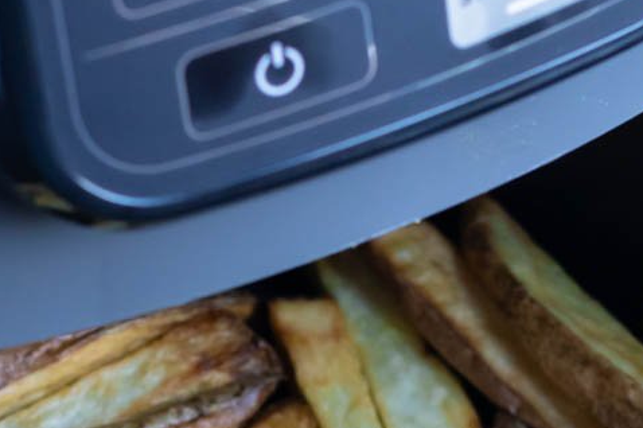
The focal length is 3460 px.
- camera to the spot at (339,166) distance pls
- Roughly 0.401 meters
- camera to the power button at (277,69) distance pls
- Roughly 0.387 meters
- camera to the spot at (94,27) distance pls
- Roughly 0.374 meters
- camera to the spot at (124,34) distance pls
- Roughly 0.376 meters
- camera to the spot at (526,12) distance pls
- Roughly 0.398 meters
